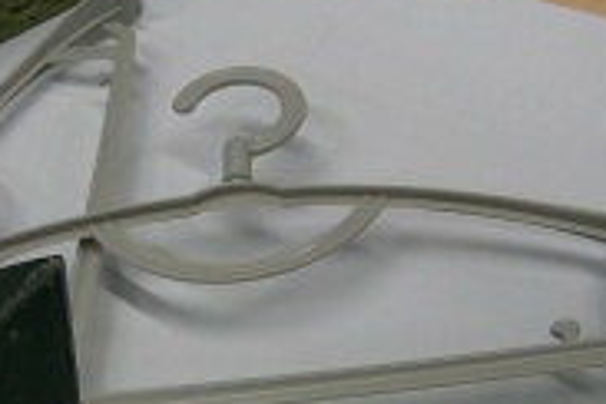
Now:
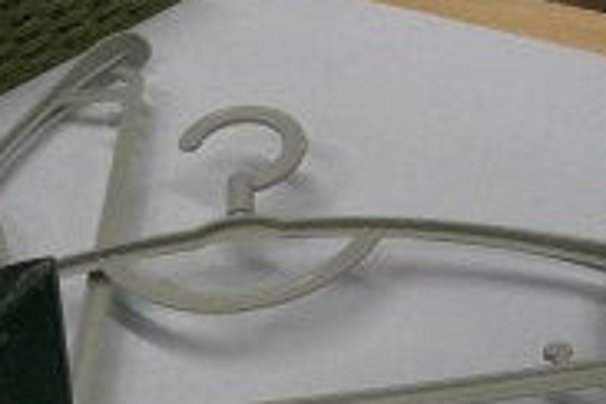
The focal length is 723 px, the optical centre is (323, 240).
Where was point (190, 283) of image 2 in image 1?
[185, 251]
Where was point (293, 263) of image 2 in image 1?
[292, 232]
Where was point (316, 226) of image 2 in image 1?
[316, 194]
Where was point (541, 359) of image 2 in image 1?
[548, 336]
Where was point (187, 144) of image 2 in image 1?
[181, 105]
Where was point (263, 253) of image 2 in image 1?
[261, 221]
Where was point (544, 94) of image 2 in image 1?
[551, 59]
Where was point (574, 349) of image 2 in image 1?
[582, 326]
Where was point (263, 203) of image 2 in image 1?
[260, 169]
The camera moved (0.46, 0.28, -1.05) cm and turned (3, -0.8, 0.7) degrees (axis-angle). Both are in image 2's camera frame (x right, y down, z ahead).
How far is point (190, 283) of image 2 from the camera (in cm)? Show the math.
Same point in image 1: (185, 251)
Lens distortion: small
With the camera's turn undone = (185, 251) rotated by (-3, 0.8, -0.7) degrees = (196, 290)
Disparity in y = 290 - 283 = 7 px, too small to triangulate
Depth by eye: about 32.7 cm
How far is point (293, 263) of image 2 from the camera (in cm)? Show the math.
Same point in image 1: (292, 232)
Lens distortion: small
With the camera's turn undone = (292, 232) rotated by (-3, 0.8, -0.7) degrees = (302, 270)
Disparity in x = 302 - 293 = 9 px, too small to triangulate
Depth by eye: about 33.1 cm
